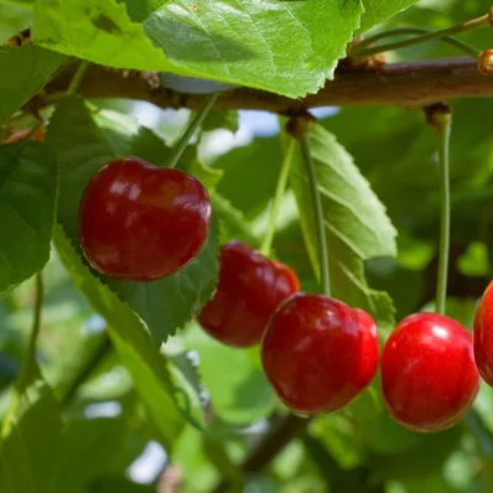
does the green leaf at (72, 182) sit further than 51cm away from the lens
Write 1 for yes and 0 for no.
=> 0
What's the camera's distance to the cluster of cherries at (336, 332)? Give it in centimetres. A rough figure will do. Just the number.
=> 25
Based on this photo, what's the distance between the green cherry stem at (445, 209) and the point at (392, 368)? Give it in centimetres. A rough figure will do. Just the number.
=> 3
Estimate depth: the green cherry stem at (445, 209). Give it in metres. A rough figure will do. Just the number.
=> 0.26
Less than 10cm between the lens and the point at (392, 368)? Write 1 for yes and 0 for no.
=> 0
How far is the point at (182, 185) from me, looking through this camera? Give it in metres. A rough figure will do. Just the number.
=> 0.23
